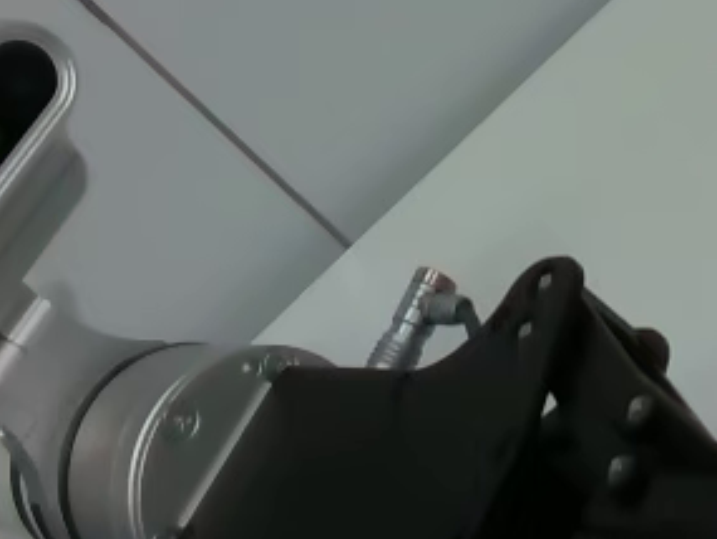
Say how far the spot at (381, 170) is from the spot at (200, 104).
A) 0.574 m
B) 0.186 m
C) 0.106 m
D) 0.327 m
C) 0.106 m
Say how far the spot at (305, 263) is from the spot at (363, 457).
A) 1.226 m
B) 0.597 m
B) 0.597 m
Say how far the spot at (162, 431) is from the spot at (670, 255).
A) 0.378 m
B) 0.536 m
A) 0.378 m
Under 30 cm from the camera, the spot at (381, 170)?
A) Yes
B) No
B) No
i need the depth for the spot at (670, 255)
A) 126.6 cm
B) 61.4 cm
B) 61.4 cm
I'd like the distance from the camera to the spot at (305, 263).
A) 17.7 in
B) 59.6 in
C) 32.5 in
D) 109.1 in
C) 32.5 in
